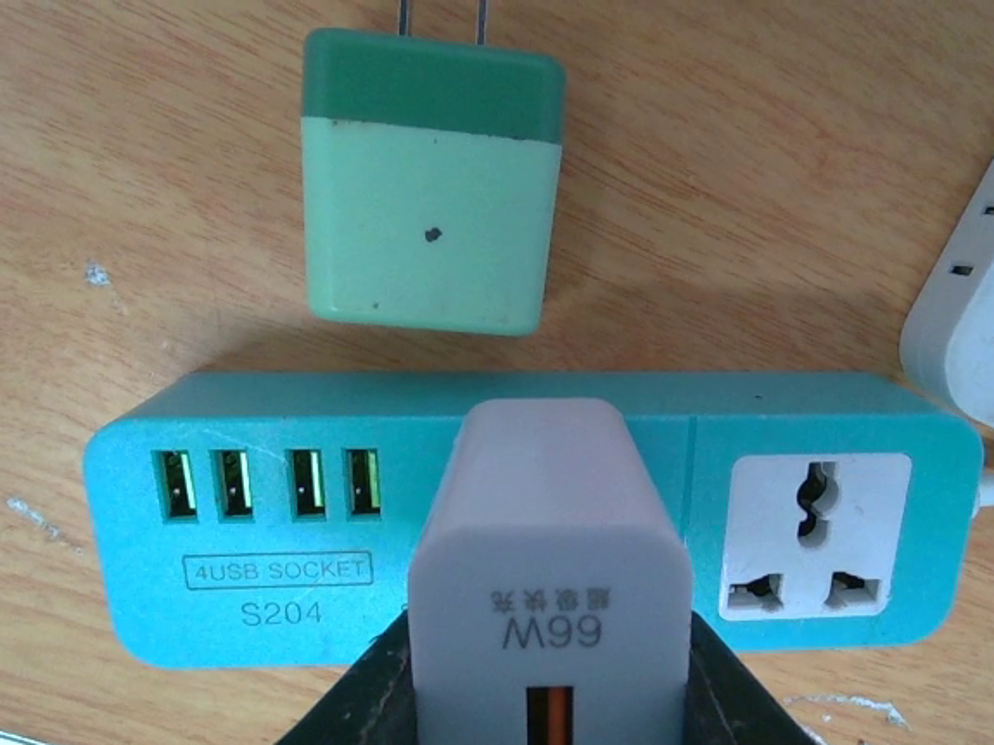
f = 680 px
Operator: Tapping the teal power strip on its left side as the camera sees it: will that move the teal power strip away from the green adapter?
Robot: no
Operator: Camera's view: is leftward or rightward the way to push the green adapter so it ends up touching the teal power strip?
Robot: leftward
